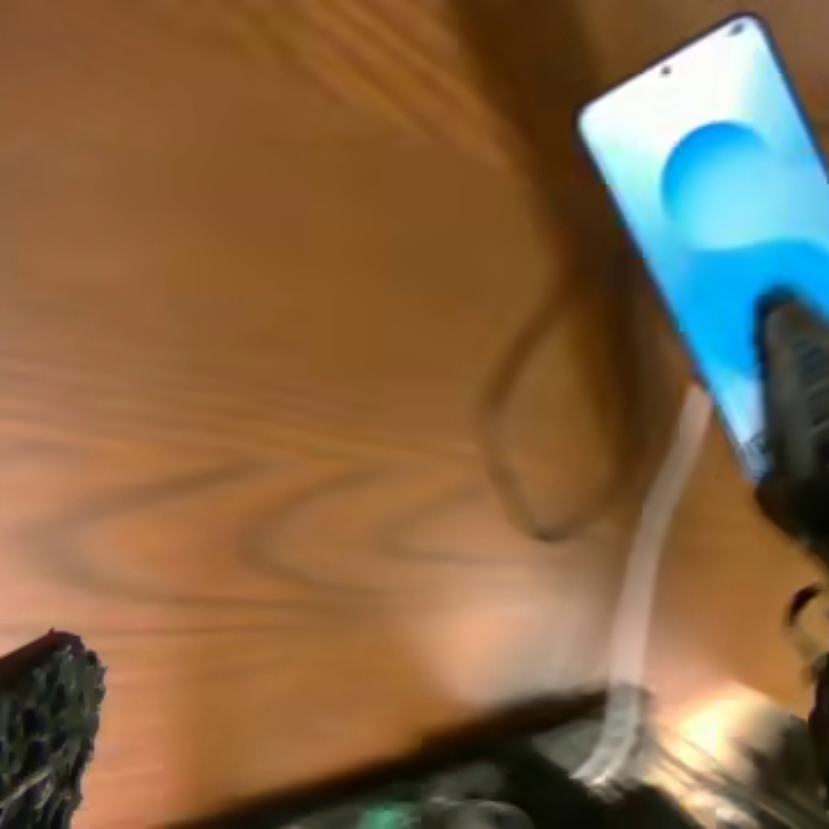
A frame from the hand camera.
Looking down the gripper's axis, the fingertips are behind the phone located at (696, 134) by 22.4 cm.
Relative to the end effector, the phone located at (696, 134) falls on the right.
